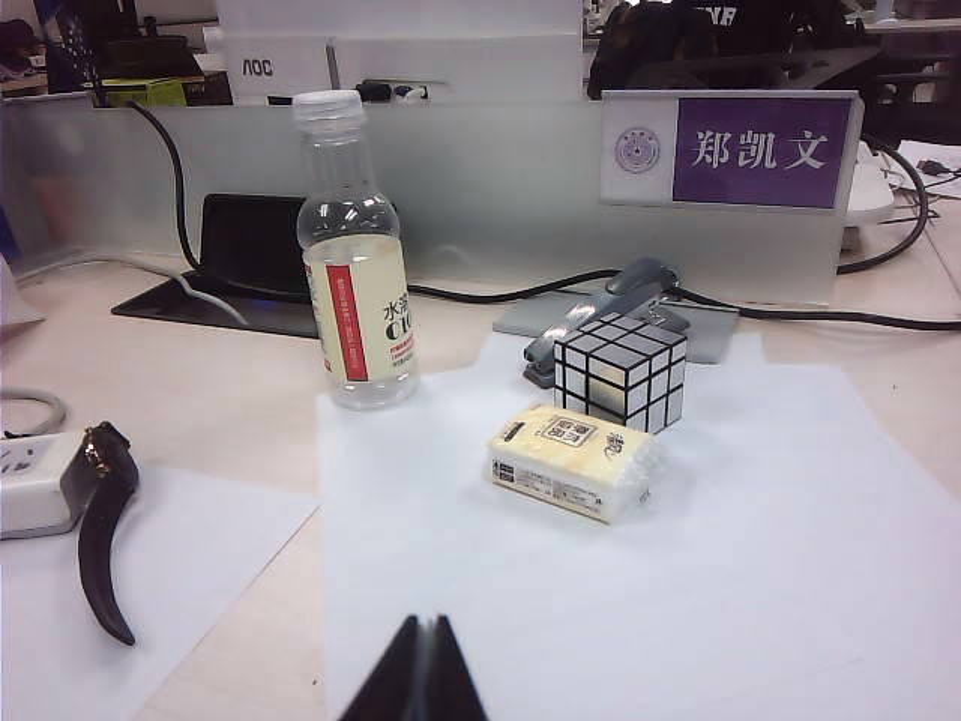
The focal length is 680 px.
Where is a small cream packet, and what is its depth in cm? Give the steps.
Location: (574, 461)
Edge pixels: (494, 438), (648, 485)
Apparent size = sqrt((648 - 494)^2 + (485 - 438)^2) = 161 px
Real size ≈ 8.6 cm
Depth = focal length * real size / apparent size = 680 * 8.6 / 161 = 36.3 cm
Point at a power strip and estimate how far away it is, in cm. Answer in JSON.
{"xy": [30, 481], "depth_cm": 36.3}
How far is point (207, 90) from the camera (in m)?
1.012
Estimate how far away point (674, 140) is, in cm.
53.8
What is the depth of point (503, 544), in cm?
34.8
